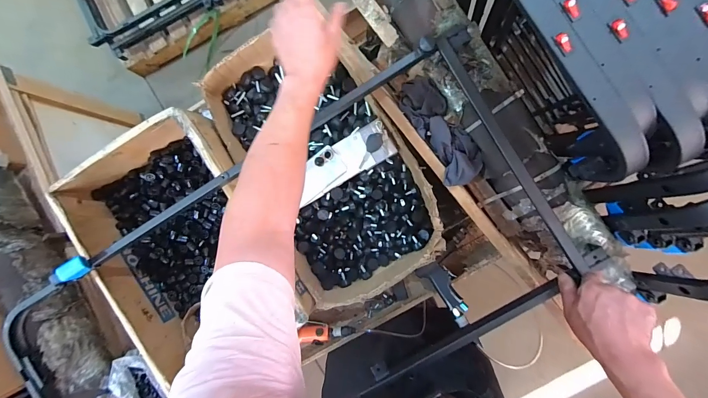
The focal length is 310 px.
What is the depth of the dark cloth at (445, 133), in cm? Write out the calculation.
Edges: (411, 79), (471, 181)
Real size: about 22.8 cm
Apparent size = sqrt((471 - 411)^2 + (181 - 79)^2) = 118 px
Distance = focal length * real size / apparent size = 310 * 22.8 / 118 = 59.9 cm
